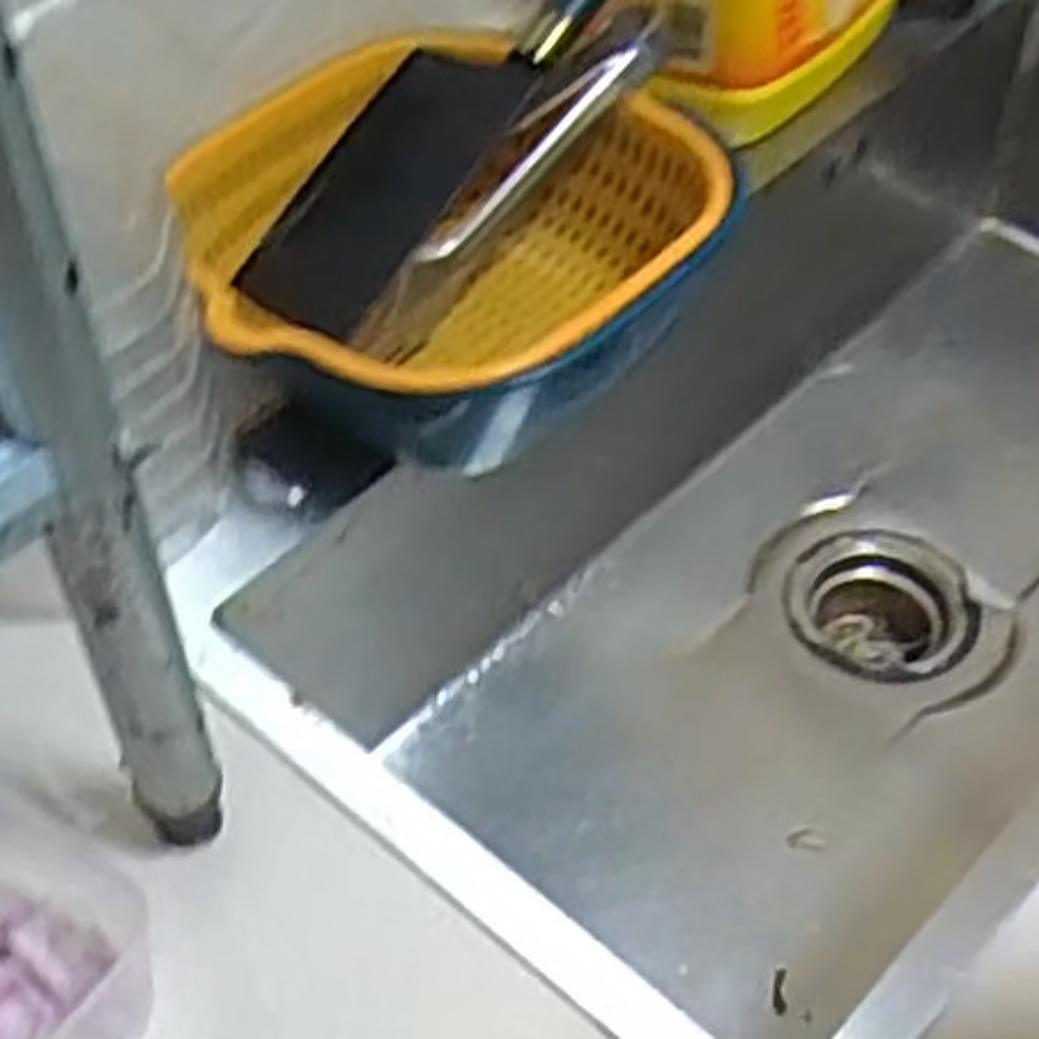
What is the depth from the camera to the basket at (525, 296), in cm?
71.0
